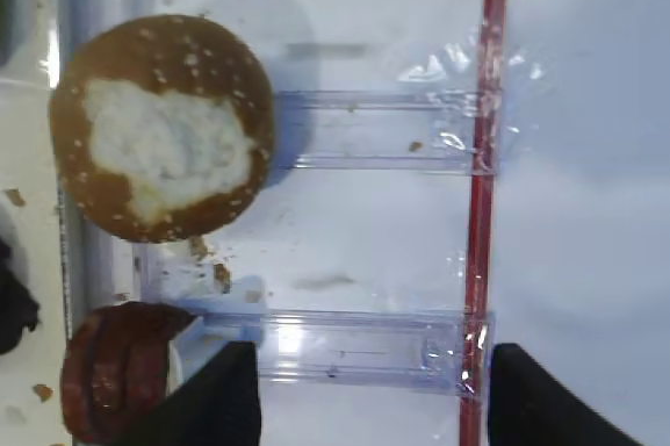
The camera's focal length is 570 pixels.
Input: Forward gap along the tool axis between gripper tips and the red strip? In cm, please. Round it.
Output: Roughly 14 cm
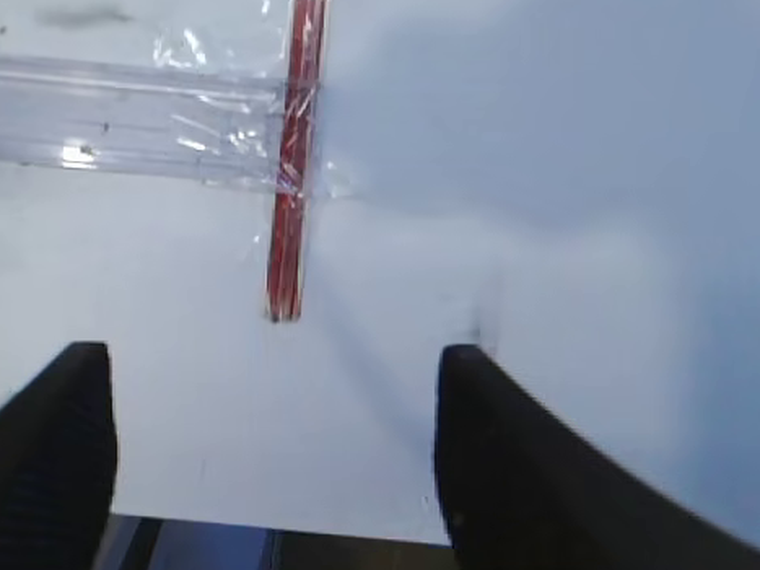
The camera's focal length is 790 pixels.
Input: Forward gap along the tool axis between gripper tips and the red strip? In cm, please. Round it.
Output: Roughly 15 cm
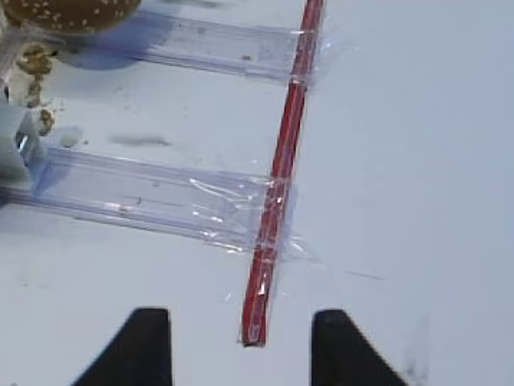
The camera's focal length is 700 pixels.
Input: Forward gap along the tool axis between gripper tips and the red strip? In cm, please. Round it.
Output: Roughly 24 cm
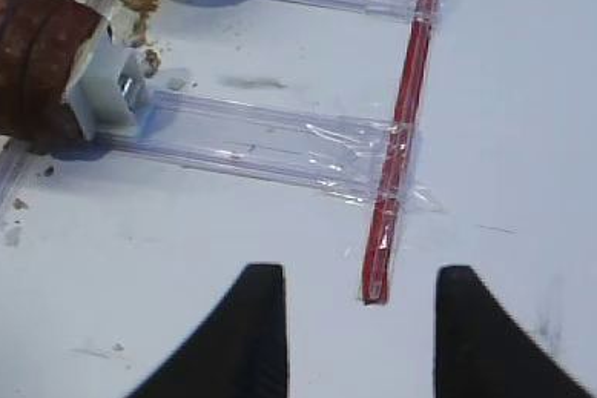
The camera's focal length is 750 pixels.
Input: Forward gap along the tool axis between gripper tips and the red strip? In cm, please. Round it.
Output: Roughly 17 cm
